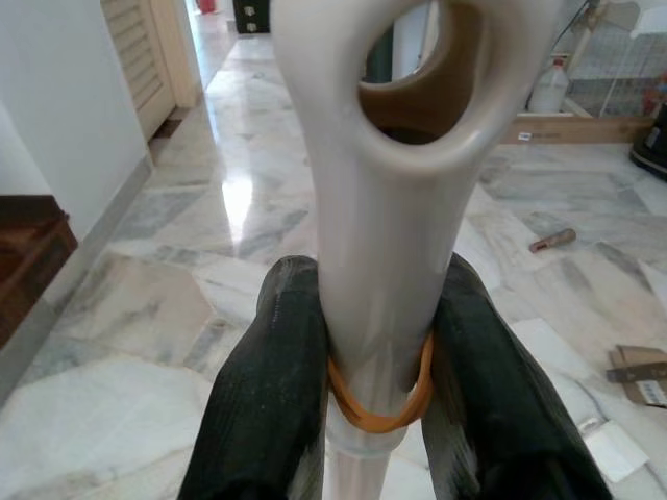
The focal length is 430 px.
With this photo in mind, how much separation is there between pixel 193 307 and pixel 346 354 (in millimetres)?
1142

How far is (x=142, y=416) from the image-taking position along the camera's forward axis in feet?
2.965

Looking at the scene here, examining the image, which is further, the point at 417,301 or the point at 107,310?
the point at 107,310

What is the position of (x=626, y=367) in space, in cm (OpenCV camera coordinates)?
(65.6, 27.3, 96.5)

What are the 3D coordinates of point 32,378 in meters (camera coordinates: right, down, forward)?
(-0.698, 0.302, 0.972)

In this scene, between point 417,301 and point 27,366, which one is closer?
point 417,301

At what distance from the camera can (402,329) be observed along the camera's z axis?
0.069 metres

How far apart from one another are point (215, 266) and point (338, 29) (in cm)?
126.2

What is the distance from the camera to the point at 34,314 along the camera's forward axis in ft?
3.366

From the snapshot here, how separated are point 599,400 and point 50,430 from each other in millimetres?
1164

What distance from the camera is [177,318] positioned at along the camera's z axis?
111.1 centimetres

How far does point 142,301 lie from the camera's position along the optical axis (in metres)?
1.158

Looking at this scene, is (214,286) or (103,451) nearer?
(103,451)

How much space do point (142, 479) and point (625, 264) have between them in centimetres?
136.3

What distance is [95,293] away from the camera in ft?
3.894

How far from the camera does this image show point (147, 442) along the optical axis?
0.867 m

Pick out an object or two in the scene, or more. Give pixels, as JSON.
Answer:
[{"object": "handle", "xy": [378, 260]}]

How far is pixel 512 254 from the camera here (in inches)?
50.87
